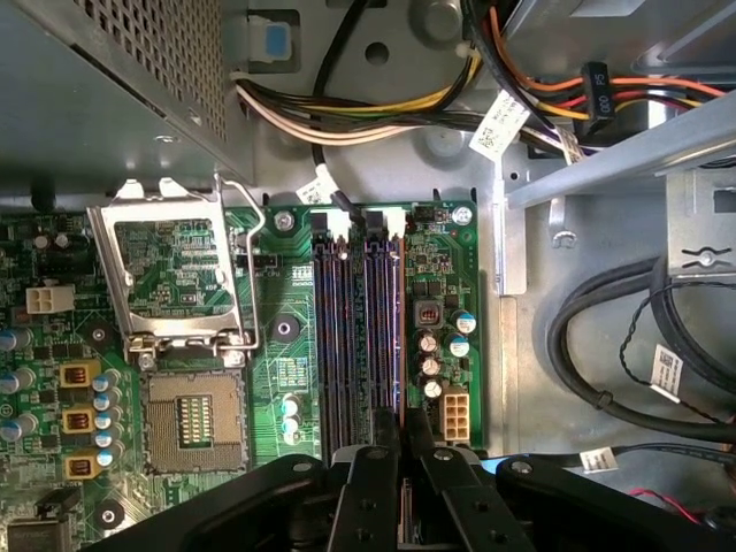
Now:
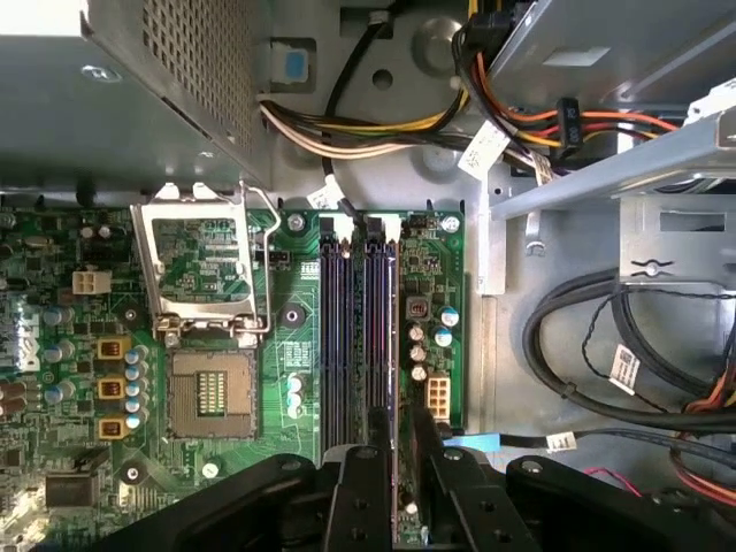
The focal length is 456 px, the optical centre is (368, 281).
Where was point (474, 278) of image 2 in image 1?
[490, 277]
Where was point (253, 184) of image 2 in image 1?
[231, 178]
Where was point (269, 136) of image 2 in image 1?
[250, 123]
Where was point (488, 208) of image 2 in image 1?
[503, 196]
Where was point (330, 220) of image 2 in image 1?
[323, 216]
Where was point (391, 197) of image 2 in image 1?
[392, 187]
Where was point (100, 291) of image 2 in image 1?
[60, 309]
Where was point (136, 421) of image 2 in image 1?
[108, 457]
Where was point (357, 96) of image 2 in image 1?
[348, 73]
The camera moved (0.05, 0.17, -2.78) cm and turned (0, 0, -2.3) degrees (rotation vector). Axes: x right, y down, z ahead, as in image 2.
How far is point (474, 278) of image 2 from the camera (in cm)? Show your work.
Match in image 1: (490, 277)
Lens distortion: small
Without the rotation = (490, 277) rotated by (0, 0, 2.3) degrees = (490, 282)
Parallax in x = 490 - 474 = 16 px
Pixels from centre = 490 - 368 = 122 px
Depth = (focal length * move right - pixels from centre * move ahead) / parallax = (456 * 0.05 - 122 * (-2.78)) / 16 = (22.8 - (-339.16)) / 16 = 361.96 / 16 = 22.6 cm
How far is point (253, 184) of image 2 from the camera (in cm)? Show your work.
Match in image 1: (231, 178)
Lens distortion: small
Without the rotation = (231, 178) rotated by (0, 0, 2.3) degrees = (235, 173)
Parallax in x = 235 - 253 = -18 px
Pixels from centre = 235 - 368 = -133 px
Depth = (focal length * move right - pixels from centre * move ahead) / parallax = (456 * 0.05 - (-133) * (-2.78)) / (-18) = (22.8 - 369.74) / (-18) = -346.94 / (-18) = 19.3 cm
